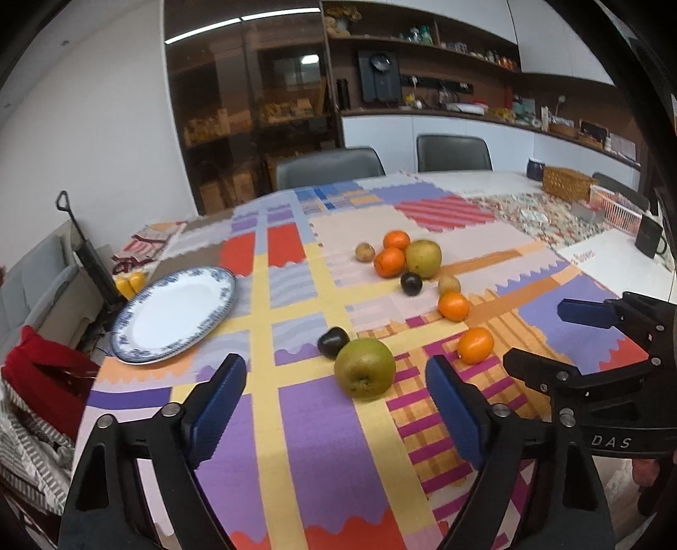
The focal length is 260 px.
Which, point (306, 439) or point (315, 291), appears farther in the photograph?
point (315, 291)

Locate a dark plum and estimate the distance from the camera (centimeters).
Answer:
(333, 342), 22.9 centimeters

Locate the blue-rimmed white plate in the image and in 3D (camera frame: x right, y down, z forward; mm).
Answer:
[148,339], at (-249, 68, 277)

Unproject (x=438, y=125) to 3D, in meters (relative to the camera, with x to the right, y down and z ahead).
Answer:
(0.572, -0.902, 1.163)

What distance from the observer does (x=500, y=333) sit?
0.757 ft

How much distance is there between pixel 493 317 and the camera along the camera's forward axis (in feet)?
0.82

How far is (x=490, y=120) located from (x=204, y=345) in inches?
72.48

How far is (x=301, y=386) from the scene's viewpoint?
0.22 m

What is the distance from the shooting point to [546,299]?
0.26m

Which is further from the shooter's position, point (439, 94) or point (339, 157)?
point (439, 94)

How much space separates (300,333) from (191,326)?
0.14m

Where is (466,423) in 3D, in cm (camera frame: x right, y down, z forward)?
(4.3, 4.4, 6.9)

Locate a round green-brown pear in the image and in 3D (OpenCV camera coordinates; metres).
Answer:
(365, 368), at (0.021, 0.058, 0.179)

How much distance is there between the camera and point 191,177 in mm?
1129

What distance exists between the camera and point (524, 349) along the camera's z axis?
0.21 m

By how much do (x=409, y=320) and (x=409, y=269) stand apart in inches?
3.09

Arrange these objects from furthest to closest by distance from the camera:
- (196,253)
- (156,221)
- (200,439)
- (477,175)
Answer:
(156,221) → (477,175) → (196,253) → (200,439)

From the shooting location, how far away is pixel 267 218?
1.891ft

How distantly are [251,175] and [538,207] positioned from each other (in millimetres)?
1339

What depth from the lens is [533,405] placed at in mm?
159
